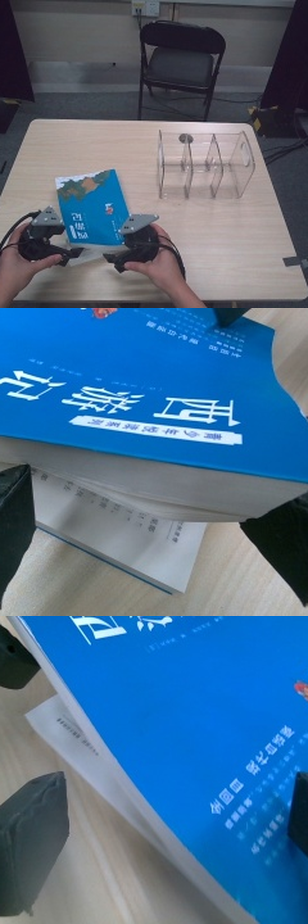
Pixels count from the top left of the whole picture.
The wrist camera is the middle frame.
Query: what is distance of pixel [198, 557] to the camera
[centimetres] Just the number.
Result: 15.7
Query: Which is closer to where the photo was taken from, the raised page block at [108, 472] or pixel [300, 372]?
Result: raised page block at [108, 472]
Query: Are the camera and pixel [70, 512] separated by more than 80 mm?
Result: Yes.
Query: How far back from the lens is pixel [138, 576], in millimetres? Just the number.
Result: 145
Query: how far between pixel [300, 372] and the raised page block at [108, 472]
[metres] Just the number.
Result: 0.209
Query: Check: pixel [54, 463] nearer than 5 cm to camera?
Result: No.
